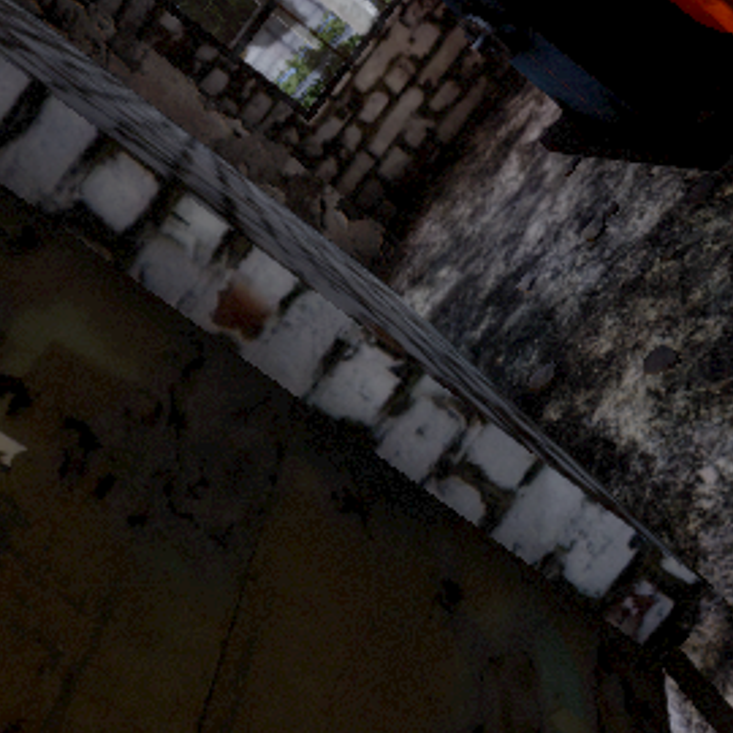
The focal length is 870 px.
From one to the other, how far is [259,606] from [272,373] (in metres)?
0.74

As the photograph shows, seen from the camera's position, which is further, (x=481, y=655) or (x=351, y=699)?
(x=481, y=655)

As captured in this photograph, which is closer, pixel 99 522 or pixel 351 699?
pixel 99 522

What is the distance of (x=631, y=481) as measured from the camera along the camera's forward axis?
12.7 ft

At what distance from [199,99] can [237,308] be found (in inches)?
218

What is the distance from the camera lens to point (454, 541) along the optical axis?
2847 mm

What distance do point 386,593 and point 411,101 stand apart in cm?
702

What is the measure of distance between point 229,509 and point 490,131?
6.58m

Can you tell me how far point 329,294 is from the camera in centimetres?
290

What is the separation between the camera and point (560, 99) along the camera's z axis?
5.87 m

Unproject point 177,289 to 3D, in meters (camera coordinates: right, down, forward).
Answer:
(-0.57, -0.24, 2.55)

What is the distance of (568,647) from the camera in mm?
2933

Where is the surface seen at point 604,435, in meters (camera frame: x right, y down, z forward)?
(1.05, 0.27, 4.21)

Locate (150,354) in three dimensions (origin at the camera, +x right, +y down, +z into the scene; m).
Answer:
(-0.61, -0.05, 2.41)

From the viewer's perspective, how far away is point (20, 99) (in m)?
2.31

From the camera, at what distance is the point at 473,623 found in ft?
8.87

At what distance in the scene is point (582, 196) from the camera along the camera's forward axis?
5.87 metres

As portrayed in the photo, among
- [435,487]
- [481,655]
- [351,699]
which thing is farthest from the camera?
[435,487]

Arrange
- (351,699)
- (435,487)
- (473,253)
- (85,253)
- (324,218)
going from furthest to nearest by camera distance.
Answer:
(324,218), (473,253), (435,487), (85,253), (351,699)

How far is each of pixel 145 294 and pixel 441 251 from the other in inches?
203

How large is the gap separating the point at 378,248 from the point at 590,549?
18.1 ft

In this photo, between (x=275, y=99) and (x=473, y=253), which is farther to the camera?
(x=275, y=99)

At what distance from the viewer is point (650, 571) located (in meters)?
3.12
